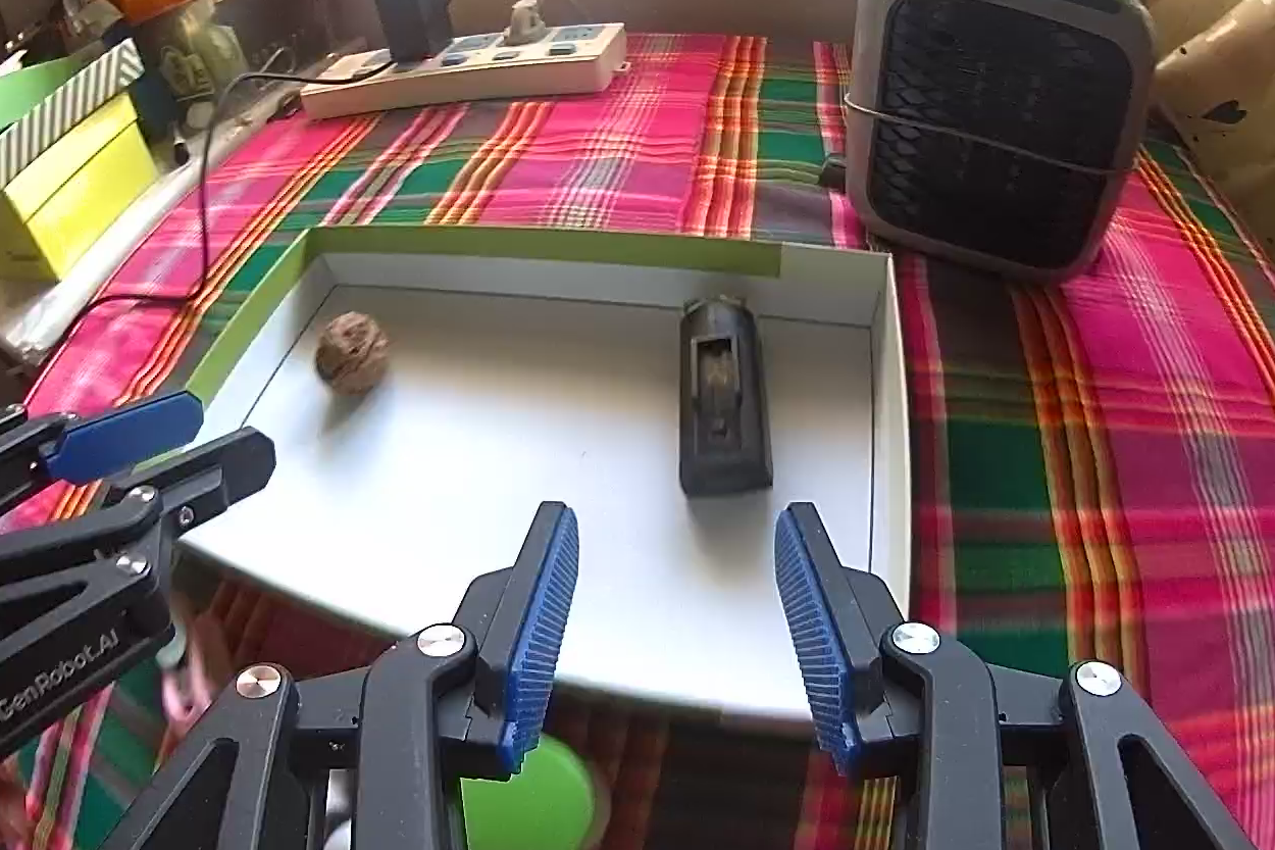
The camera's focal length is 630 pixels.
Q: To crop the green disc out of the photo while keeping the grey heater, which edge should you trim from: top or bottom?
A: Bottom
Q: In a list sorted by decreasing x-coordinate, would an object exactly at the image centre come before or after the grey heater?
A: After
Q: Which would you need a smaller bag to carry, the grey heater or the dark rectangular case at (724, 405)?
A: The dark rectangular case
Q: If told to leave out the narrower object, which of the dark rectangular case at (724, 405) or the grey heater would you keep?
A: The grey heater
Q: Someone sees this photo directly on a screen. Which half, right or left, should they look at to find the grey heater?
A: Right
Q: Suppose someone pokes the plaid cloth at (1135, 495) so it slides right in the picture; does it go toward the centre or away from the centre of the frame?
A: Away from the centre
